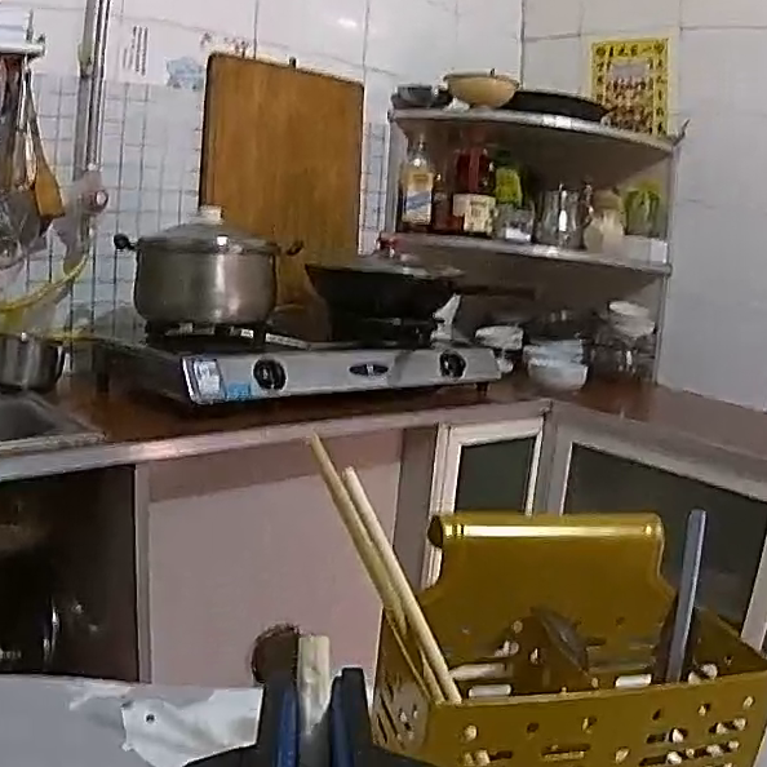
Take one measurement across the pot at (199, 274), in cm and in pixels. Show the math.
Real size ≈ 23.4 cm
Edge pixels: (137, 266), (276, 266)
Apparent size = 276 - 137 = 139 px
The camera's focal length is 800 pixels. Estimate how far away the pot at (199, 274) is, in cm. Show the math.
Depth = focal length * real size / apparent size = 800 * 23.4 / 139 = 134.7 cm
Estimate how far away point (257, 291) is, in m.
1.305
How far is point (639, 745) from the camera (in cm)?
26.6
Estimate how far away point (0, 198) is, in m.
1.293
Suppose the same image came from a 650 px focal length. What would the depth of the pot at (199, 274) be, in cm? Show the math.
Depth = focal length * real size / apparent size = 650 * 23.4 / 139 = 109.4 cm
